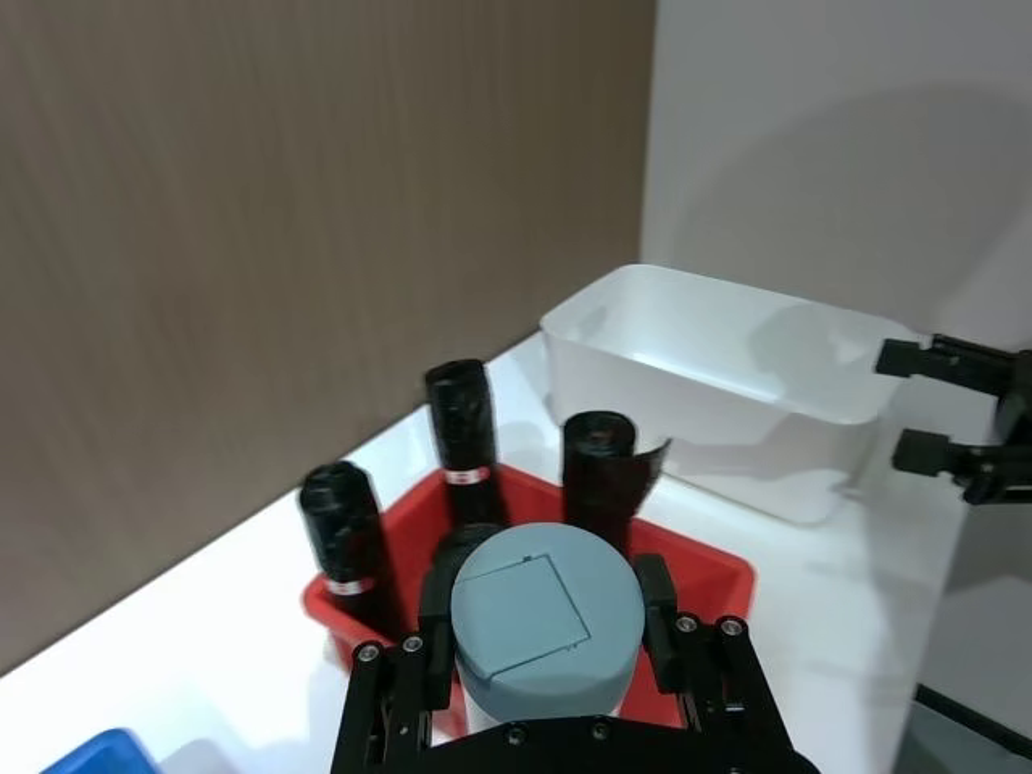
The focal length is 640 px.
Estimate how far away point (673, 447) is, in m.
0.556
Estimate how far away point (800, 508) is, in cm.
50.1
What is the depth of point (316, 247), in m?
0.531
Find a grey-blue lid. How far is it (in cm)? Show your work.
Position in the image: (545, 597)
Edge pixels: (454, 626), (642, 614)
Size in pixels = √((642 − 454)² + (626 − 614)²) = 188 px
Physical size ≈ 4.8 cm
Distance from the camera = focal length × physical size ÷ size in pixels = 640 × 4.8 ÷ 188 = 16.3 cm
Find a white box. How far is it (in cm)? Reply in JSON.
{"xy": [779, 374], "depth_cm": 66.2}
